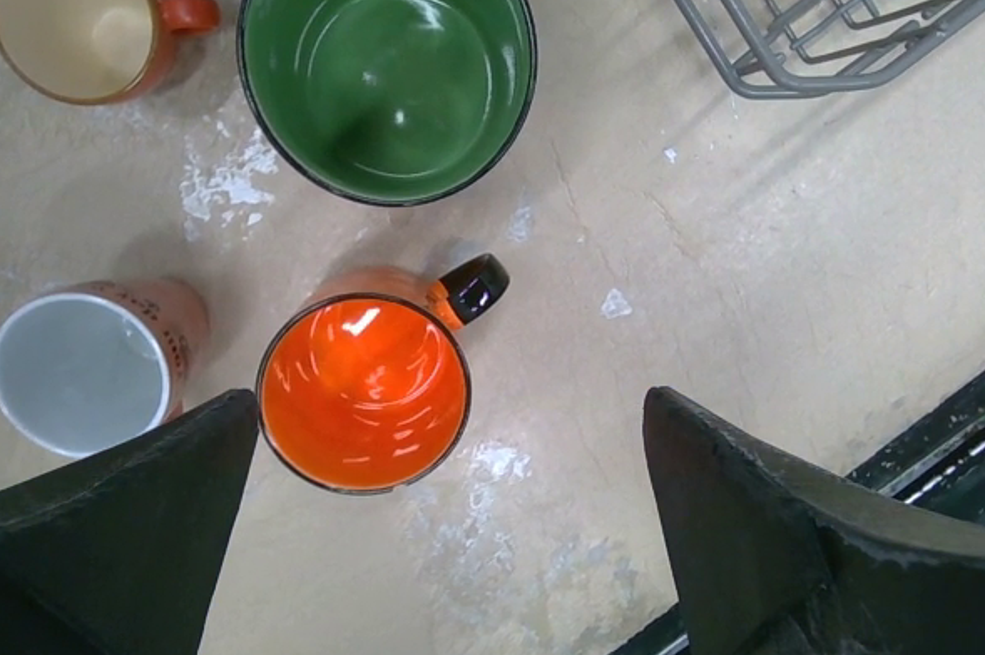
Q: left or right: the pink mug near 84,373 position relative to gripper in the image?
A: Left
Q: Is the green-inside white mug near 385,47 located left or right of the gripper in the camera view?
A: Left
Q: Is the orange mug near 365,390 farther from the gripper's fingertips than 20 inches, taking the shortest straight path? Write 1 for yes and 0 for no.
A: 0
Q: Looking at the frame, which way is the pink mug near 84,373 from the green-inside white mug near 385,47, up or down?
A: Down
